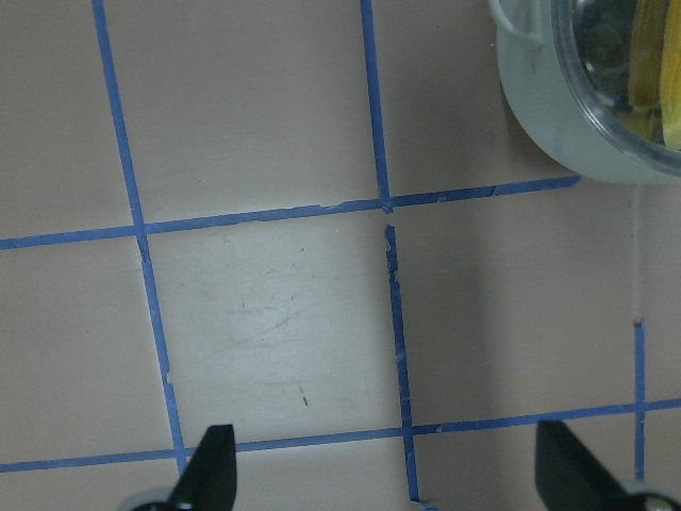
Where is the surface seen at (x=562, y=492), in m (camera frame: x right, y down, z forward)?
(0.056, 0.062, 0.127)

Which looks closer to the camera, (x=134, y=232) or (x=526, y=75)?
(x=526, y=75)

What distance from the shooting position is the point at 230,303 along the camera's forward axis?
487 millimetres

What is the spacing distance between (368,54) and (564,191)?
8.76 inches

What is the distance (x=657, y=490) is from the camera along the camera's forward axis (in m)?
0.52

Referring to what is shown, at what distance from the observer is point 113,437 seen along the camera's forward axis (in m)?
0.52

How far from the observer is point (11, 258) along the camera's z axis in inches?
18.90

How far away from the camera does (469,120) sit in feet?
1.49

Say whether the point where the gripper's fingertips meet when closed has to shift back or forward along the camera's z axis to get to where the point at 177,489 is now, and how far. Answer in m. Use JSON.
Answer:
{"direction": "back", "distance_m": 0.048}

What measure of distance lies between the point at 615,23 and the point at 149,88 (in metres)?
0.40

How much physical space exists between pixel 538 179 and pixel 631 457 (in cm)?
31.2

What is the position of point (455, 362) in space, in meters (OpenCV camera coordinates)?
(0.112, 0.109, 0.497)

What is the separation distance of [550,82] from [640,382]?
0.34 metres

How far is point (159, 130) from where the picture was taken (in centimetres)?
45.7

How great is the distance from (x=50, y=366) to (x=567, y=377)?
52.7 cm

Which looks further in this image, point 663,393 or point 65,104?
point 663,393

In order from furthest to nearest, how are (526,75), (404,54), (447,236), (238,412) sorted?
(238,412) → (447,236) → (404,54) → (526,75)

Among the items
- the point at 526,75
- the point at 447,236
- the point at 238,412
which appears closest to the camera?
the point at 526,75

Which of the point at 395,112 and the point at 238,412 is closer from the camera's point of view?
the point at 395,112

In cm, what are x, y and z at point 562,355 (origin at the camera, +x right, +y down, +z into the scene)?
(21.8, 10.1, 49.5)

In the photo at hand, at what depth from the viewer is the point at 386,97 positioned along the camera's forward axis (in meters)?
0.45

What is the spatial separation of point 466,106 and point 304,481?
413mm

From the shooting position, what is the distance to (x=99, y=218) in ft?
1.55

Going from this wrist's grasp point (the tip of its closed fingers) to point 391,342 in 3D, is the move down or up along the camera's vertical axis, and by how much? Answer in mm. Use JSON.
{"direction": "down", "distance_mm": 29}

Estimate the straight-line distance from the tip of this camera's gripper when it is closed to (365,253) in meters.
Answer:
0.32

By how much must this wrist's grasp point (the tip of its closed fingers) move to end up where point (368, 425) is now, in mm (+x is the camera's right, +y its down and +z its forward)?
(12, 118, 350)

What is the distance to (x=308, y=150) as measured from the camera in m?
0.46
